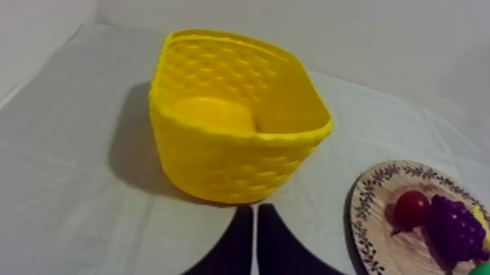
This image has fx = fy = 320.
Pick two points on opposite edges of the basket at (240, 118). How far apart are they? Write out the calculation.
Physical size ~ 16.5 cm
Opposite edges: (149, 99), (319, 141)
Apparent size = sqrt((319 - 149)**2 + (141 - 99)**2) = 175 px
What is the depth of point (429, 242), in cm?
37.7
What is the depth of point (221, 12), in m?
0.634
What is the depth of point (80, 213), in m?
0.294
